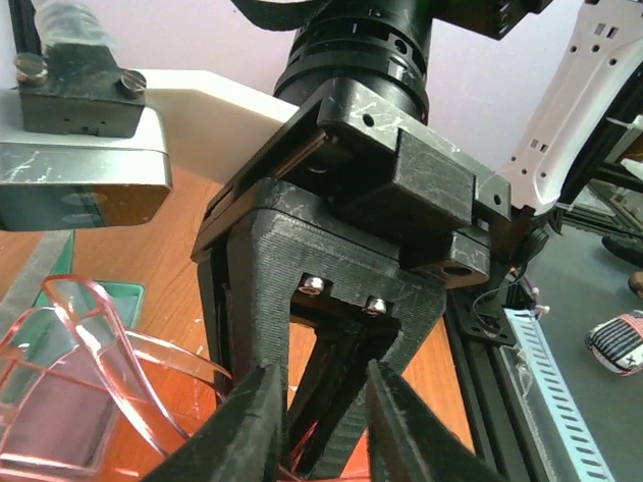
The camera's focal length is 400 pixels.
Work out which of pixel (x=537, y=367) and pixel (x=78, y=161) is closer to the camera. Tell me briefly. Going with pixel (x=78, y=161).
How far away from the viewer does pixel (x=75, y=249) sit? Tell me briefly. Around 41.2cm.
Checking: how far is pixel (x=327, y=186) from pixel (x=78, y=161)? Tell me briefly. Around 6.1cm, point to point.
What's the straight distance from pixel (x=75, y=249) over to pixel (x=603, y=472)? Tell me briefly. About 55.7cm.
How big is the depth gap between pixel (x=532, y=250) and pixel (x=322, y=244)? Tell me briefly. I'd say 33.5cm.
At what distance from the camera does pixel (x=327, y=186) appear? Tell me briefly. 11.0cm, roughly.
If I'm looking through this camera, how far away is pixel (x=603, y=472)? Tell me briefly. Its depth is about 36.5cm.
